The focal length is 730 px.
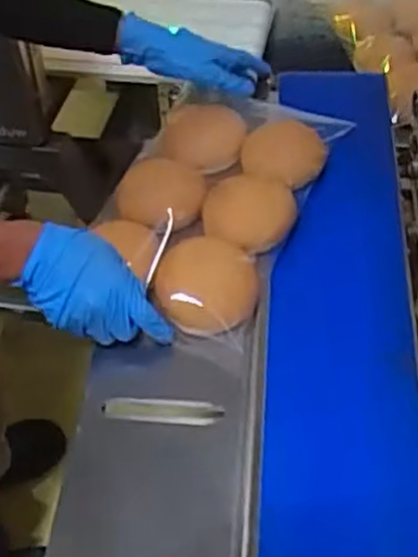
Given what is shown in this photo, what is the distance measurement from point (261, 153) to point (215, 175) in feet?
0.19

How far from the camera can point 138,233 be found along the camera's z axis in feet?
2.52

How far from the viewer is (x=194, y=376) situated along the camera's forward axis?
68.1 centimetres

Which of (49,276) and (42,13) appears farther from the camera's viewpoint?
(42,13)

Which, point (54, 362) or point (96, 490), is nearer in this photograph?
point (96, 490)

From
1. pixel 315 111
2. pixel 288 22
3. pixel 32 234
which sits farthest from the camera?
pixel 288 22

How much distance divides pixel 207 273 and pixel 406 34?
22.70 inches

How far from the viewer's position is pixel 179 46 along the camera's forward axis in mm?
781

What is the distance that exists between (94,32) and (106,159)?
0.40 meters

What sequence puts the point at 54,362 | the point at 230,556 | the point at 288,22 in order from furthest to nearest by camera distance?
the point at 54,362, the point at 288,22, the point at 230,556

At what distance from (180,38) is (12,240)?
31.0cm

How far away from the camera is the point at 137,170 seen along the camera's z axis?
789 millimetres

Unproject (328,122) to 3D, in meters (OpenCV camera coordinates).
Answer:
(0.136, -0.178, 0.819)

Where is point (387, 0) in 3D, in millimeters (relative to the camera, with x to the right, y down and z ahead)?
(287, -446, 1133)

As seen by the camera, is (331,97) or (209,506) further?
(331,97)

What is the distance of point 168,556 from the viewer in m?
0.58

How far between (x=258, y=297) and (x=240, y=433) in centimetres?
12.5

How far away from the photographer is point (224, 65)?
0.80 m

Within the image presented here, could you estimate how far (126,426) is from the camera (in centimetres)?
65.7

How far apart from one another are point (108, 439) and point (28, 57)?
0.59m

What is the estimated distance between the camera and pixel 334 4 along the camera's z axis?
1133mm

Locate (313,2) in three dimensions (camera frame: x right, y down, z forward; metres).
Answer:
(0.166, -0.440, 1.129)

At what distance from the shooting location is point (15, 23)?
0.78 m
